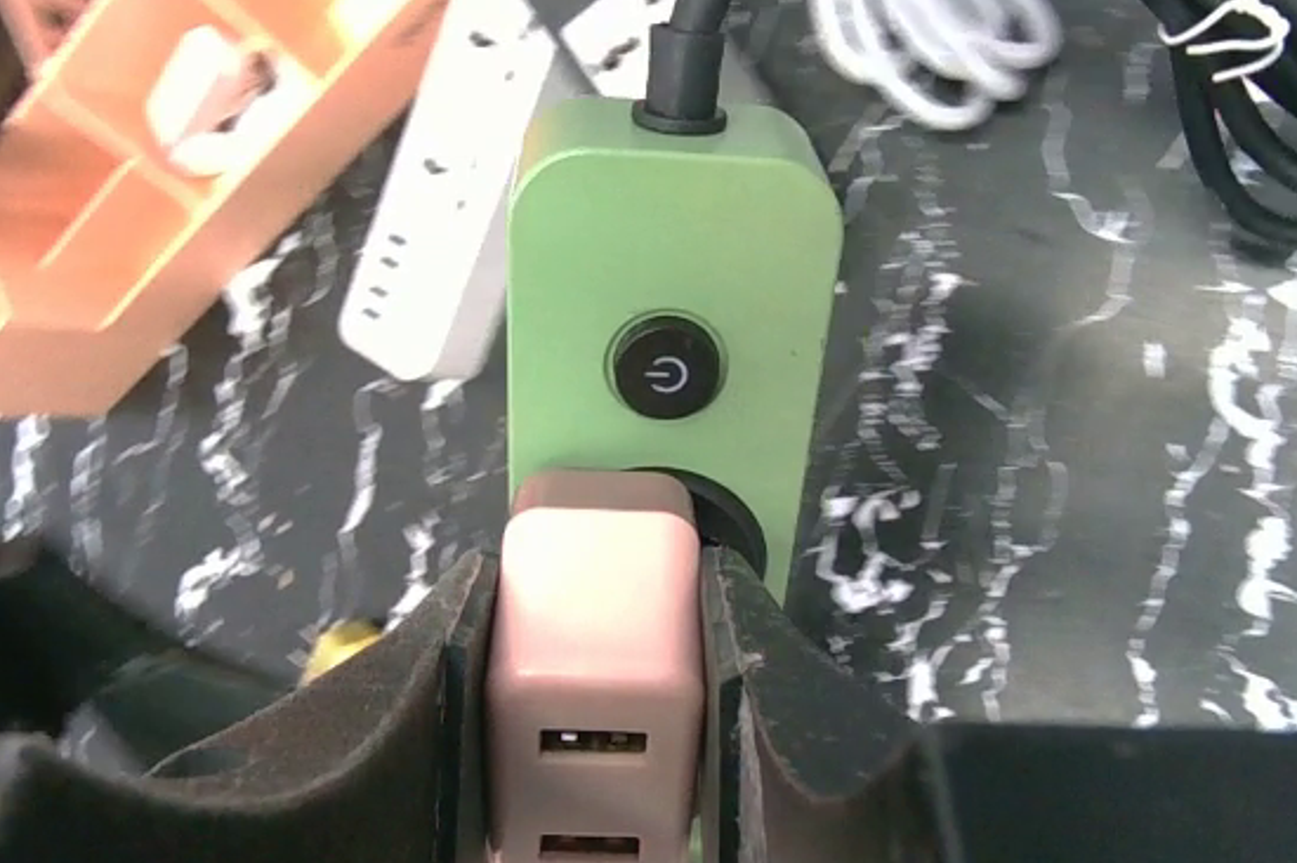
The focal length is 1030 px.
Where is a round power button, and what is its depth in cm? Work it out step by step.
Position in the image: (666, 357)
Opposite edges: (611, 367), (720, 367)
Apparent span = 720 − 611 = 109 px
Real span ≈ 1.5 cm
Depth = focal length × real span ÷ apparent span = 1030 × 1.5 ÷ 109 = 14.2 cm
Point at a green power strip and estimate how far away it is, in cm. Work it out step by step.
Position in the image: (673, 227)
Opposite edges: (507, 310), (821, 359)
Apparent span = √((821 − 507)² + (359 − 310)²) = 318 px
Real span ≈ 4.4 cm
Depth = focal length × real span ÷ apparent span = 1030 × 4.4 ÷ 318 = 14.3 cm
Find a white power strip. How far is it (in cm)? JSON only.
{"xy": [423, 307], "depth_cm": 39.3}
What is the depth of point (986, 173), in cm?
32.3
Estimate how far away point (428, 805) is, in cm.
8.6
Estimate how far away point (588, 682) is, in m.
0.114
